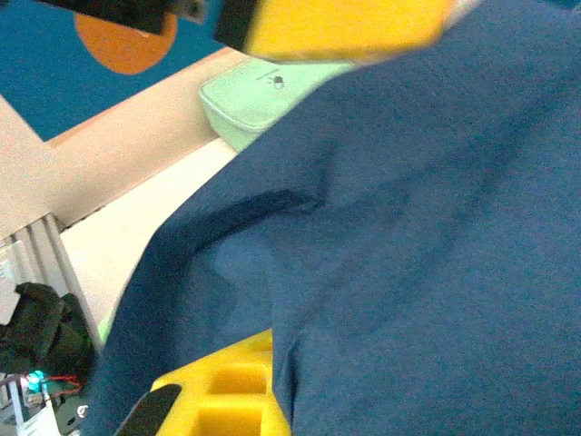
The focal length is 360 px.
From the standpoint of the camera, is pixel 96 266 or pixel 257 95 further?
pixel 257 95

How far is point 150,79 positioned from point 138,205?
0.23 metres

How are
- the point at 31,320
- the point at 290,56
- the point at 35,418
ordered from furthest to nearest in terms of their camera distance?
the point at 35,418
the point at 31,320
the point at 290,56

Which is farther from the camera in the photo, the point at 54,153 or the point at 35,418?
the point at 54,153

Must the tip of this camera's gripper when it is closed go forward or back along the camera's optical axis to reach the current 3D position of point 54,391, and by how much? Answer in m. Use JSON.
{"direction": "forward", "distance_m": 0.366}

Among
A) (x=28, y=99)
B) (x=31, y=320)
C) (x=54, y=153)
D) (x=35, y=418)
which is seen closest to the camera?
(x=31, y=320)

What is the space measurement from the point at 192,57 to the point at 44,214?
0.41 m

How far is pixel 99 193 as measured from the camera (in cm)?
72.2

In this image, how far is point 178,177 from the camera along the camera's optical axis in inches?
27.07

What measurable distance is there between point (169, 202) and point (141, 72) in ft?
0.78

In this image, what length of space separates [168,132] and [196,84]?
114 mm

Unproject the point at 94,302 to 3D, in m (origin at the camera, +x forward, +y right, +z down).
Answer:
(0.544, -0.298, 0.129)

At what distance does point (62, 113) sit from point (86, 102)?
4.3 cm

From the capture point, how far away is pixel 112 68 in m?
0.60

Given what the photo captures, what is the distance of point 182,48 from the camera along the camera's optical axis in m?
0.66

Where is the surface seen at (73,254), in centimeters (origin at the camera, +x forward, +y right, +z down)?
(61.0, -37.0, 6.3)

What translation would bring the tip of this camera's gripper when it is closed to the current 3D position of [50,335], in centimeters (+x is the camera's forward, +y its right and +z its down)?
(31.8, -27.9, 10.3)

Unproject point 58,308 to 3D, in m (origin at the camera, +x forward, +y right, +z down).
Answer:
(0.430, -0.280, 0.110)

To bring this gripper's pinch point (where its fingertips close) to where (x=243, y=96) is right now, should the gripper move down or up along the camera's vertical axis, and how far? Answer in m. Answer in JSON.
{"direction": "up", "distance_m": 0.259}

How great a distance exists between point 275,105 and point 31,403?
56.7cm

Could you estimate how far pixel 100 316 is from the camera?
52.7cm

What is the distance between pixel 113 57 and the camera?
0.59 m

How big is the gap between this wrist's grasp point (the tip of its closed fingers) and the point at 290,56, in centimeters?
9.0

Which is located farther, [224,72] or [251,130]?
[224,72]

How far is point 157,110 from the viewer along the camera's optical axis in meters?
0.70

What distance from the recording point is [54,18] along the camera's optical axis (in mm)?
516

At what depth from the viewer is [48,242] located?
2.077ft
